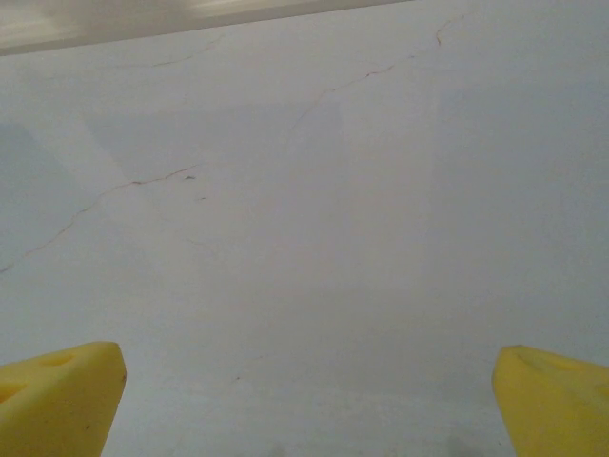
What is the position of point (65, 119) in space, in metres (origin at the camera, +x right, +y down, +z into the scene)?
(-0.216, -0.098, 0.338)

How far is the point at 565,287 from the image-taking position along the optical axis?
15.7 cm

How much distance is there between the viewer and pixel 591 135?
204mm

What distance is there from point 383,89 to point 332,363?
7.76 inches

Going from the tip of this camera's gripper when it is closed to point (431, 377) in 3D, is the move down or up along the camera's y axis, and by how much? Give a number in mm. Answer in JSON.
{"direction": "down", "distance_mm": 25}

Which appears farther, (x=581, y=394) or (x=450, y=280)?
(x=450, y=280)

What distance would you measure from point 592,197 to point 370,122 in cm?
13.0

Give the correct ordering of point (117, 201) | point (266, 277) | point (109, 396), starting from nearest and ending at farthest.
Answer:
point (109, 396) < point (266, 277) < point (117, 201)

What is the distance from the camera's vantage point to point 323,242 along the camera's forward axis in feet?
0.645

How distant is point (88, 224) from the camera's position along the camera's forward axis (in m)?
0.243

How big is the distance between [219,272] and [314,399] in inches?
3.23

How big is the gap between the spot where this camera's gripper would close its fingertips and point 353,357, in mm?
70

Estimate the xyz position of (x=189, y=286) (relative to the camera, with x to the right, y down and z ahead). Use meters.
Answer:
(-0.059, 0.031, 0.197)

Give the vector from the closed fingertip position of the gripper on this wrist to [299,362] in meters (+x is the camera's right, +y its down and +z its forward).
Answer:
(-0.003, 0.024, 0.067)

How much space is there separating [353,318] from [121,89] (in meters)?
0.319

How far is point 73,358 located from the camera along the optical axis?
0.080m

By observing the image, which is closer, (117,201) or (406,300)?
(406,300)

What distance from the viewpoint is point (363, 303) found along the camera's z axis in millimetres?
171

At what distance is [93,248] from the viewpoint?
0.228 metres

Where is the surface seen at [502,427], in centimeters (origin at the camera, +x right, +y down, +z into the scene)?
(7.2, 7.2, 13.1)

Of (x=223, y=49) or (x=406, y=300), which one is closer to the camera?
(x=406, y=300)

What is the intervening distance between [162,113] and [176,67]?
0.251 feet

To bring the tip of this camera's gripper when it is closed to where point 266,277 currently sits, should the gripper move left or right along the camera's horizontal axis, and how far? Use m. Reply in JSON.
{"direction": "left", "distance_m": 0.019}

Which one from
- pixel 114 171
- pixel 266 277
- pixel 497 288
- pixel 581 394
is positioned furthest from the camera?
pixel 114 171

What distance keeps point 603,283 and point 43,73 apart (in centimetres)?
52.9

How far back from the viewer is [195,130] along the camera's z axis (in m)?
0.283

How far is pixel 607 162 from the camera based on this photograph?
19.1 centimetres
